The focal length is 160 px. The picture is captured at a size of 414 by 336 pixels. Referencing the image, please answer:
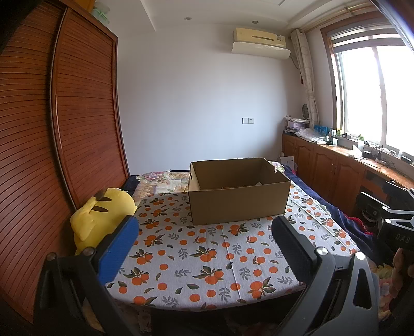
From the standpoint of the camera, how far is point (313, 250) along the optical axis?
0.200ft

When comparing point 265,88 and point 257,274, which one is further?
point 265,88

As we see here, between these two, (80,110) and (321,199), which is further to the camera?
(321,199)

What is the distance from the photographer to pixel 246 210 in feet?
1.47

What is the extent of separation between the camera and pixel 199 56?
5.833ft

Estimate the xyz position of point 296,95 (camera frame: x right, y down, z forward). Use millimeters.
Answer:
(1460, -1221, 2043)

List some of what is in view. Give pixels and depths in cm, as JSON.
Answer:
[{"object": "orange-print tablecloth", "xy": [207, 255], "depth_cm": 34.8}, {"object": "yellow plush toy", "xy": [102, 215], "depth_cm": 57.8}, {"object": "cardboard box", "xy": [240, 190], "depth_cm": 41.6}]

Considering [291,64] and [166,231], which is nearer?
[166,231]

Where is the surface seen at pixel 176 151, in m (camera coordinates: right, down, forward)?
(-0.432, -0.284, 2.260)

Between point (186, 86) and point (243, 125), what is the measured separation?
97.5 centimetres

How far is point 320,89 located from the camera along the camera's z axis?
5.065ft

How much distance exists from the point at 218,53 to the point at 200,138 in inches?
51.11

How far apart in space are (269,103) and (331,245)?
225.0 cm

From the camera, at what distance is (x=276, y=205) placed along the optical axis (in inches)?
17.82

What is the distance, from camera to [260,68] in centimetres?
188.3

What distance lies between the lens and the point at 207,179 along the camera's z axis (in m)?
0.65

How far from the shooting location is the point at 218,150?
2.30m

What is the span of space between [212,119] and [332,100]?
1.71m
